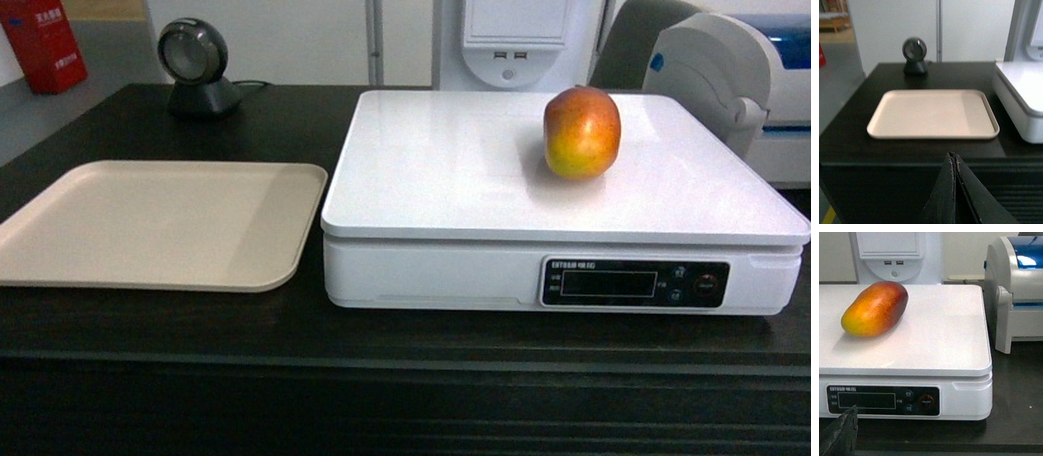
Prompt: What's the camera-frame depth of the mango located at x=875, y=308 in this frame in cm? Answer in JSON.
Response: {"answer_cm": 39.5}

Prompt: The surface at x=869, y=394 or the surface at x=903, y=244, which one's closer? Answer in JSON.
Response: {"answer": "surface at x=869, y=394"}

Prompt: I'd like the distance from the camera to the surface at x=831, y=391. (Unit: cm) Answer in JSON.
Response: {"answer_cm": 36.9}

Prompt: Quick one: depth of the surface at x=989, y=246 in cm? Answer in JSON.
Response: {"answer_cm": 59.9}

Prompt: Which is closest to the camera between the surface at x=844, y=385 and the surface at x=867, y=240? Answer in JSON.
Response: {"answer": "surface at x=844, y=385"}

